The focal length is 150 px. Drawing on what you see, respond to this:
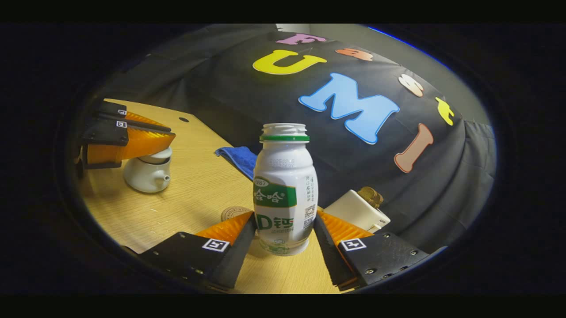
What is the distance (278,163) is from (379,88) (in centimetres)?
67.1

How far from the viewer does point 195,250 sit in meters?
0.06

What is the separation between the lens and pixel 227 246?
0.08 m

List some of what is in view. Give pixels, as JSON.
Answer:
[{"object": "white teapot", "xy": [148, 177]}, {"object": "white water bottle", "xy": [284, 185]}]

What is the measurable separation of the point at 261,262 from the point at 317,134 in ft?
1.66

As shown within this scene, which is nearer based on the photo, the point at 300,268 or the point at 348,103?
the point at 300,268

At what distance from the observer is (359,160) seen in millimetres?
487

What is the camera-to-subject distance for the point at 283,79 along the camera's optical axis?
523 mm

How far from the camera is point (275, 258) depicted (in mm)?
180

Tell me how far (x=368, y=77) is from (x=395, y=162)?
0.44m

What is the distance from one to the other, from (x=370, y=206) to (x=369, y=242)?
299 millimetres

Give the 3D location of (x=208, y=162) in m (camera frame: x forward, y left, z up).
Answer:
(0.344, 0.185, 0.031)

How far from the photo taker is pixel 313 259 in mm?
215

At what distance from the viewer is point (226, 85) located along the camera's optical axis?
624mm

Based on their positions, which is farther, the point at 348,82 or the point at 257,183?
the point at 348,82

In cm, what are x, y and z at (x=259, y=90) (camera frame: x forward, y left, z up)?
(57.1, 9.1, 43.1)

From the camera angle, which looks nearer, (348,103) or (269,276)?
(269,276)

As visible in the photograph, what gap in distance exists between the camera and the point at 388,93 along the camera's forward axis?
40.7cm
